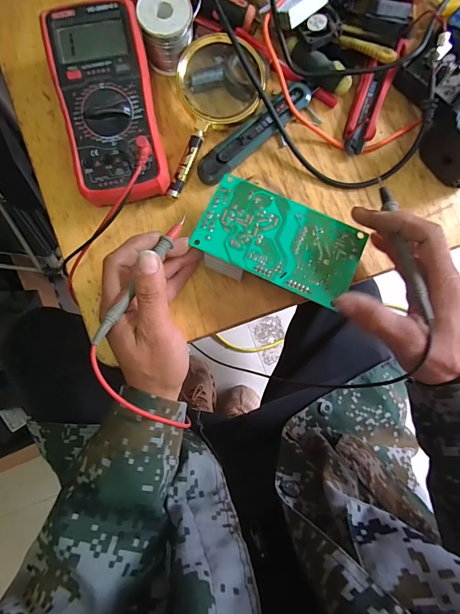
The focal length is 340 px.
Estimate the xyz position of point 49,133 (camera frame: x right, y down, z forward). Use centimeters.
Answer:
(-19.4, -18.6, 36.8)

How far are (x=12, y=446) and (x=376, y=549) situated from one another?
2.188 ft

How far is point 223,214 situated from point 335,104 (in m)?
0.188

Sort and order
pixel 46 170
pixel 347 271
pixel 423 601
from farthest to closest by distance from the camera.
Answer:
pixel 46 170 > pixel 347 271 > pixel 423 601

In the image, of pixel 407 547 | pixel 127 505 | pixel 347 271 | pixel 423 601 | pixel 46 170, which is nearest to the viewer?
pixel 423 601

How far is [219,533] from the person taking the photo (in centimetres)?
28.3

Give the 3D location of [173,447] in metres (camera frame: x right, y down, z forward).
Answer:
(-0.051, 0.127, 0.308)

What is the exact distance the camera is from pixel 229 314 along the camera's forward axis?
359mm

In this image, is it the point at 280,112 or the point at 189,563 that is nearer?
the point at 189,563

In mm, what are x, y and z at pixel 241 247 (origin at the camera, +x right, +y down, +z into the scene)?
(10, -55, 318)

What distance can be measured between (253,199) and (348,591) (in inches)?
12.04

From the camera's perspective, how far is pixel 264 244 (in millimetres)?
320

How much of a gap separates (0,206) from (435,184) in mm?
581

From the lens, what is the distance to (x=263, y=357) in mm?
891

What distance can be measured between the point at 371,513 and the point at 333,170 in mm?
334

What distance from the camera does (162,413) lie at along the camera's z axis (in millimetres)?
288

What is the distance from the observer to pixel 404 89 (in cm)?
38.0

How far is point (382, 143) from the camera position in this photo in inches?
14.80

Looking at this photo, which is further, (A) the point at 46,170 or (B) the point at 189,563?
(A) the point at 46,170

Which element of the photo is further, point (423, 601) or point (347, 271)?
point (347, 271)

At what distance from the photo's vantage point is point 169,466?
0.979ft

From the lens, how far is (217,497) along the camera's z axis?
13.11 inches

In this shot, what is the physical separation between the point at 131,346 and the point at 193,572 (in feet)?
0.532
